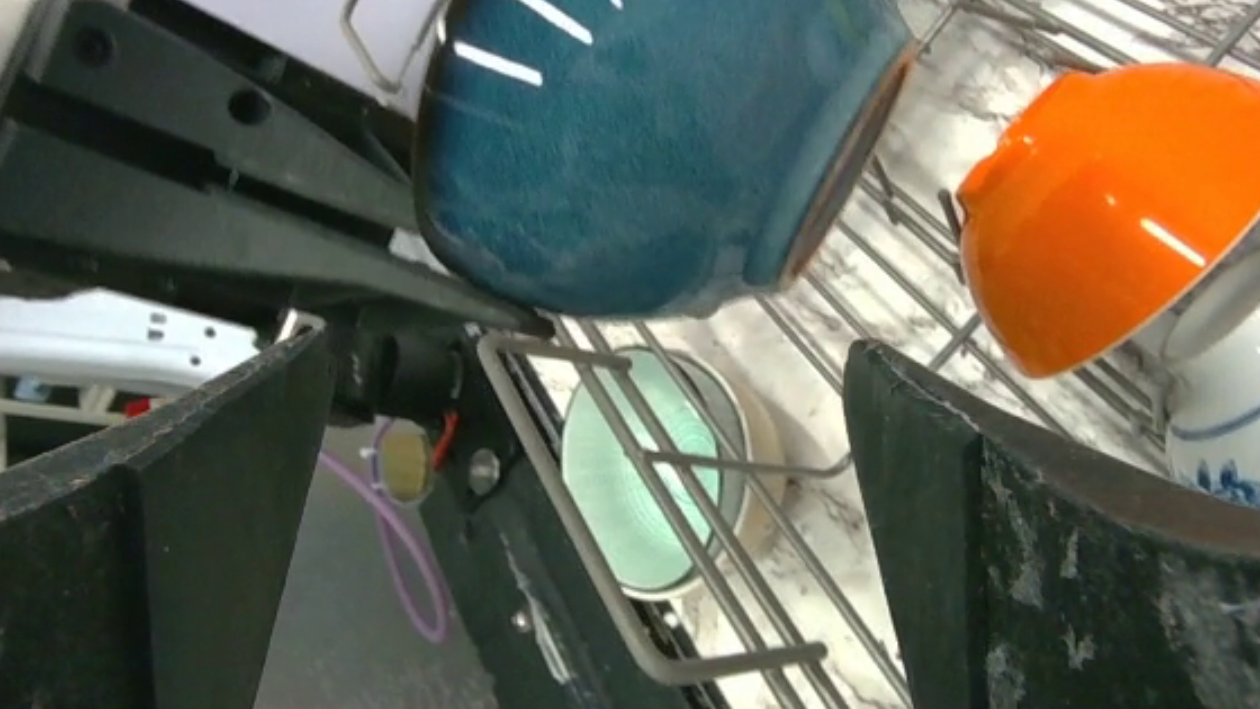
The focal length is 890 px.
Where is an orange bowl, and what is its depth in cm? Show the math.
Pixel: (1132, 174)
Edge pixels: (986, 321), (1232, 74)
Apparent span = sqrt((1232 - 986)^2 + (321 - 74)^2) = 349 px
Real span: about 10.2 cm
Distance from the camera = focal length * real span / apparent span = 890 * 10.2 / 349 = 26.0 cm
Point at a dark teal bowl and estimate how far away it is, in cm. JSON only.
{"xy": [667, 68], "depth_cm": 14.7}
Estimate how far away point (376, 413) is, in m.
0.597
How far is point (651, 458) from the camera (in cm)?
30.8
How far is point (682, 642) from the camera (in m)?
0.463
